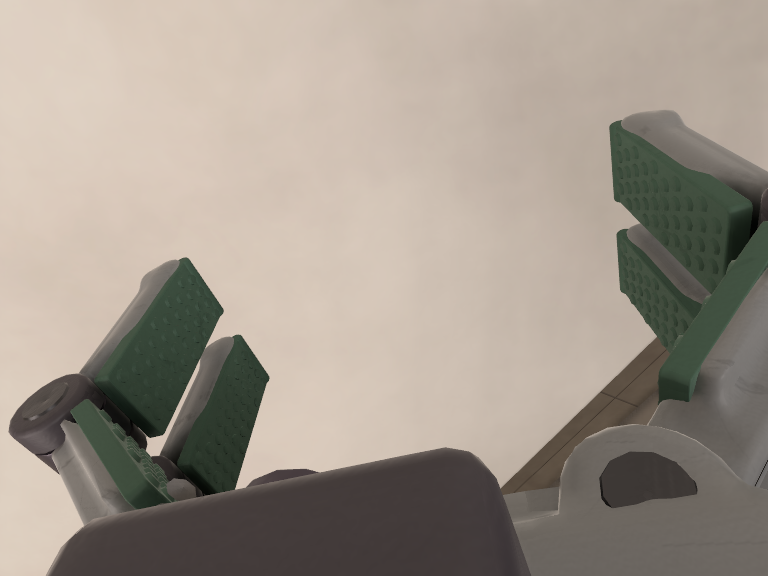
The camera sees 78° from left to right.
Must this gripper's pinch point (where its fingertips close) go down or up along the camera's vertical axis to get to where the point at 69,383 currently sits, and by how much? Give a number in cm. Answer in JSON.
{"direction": "down", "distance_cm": 2.4}

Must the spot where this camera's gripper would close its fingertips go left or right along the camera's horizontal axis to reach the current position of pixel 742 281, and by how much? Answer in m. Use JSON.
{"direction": "right", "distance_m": 0.040}

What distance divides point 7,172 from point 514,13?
319mm

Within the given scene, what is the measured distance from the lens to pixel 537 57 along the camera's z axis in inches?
10.78

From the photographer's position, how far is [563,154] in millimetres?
306

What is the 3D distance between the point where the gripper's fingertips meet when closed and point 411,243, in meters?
0.20

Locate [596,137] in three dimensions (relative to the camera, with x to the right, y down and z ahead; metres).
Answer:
(0.134, -0.095, 0.300)

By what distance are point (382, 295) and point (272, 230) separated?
94 millimetres

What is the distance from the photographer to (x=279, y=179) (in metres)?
0.31

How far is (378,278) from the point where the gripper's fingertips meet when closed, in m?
0.22

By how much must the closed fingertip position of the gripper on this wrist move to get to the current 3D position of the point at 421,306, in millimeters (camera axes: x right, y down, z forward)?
(22, 19, 231)

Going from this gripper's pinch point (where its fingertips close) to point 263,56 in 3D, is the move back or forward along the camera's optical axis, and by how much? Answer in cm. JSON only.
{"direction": "forward", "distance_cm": 13.2}

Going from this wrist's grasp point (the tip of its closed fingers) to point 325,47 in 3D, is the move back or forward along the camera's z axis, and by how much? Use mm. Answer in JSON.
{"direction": "forward", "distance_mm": 131}

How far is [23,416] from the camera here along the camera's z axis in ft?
0.30

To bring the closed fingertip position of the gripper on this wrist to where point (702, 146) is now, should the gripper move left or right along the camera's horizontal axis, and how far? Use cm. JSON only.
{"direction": "right", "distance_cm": 5.3}

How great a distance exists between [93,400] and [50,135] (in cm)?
26.4

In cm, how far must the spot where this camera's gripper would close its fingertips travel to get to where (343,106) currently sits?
18.4

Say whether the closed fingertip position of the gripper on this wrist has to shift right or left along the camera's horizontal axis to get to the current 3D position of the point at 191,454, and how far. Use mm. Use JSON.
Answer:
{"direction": "left", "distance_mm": 53}

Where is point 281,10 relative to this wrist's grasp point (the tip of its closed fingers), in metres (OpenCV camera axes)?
(-0.062, -0.144, 0.120)

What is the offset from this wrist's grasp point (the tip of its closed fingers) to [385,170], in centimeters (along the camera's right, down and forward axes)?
(-0.6, -7.1, 17.1)
